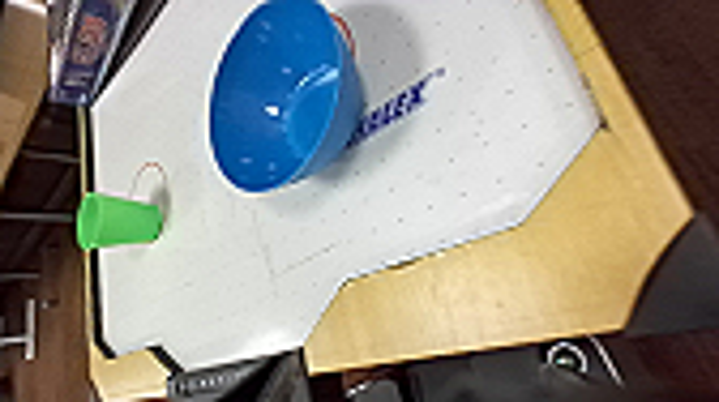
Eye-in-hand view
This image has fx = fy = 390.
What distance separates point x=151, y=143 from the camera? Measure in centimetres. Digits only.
58.0
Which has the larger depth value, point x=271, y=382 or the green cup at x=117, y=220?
green cup at x=117, y=220
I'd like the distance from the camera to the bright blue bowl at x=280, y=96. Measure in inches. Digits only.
14.4
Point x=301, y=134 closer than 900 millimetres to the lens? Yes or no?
Yes.
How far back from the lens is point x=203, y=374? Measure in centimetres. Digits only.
41.1
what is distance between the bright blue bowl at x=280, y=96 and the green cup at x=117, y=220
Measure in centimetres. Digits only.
28.6
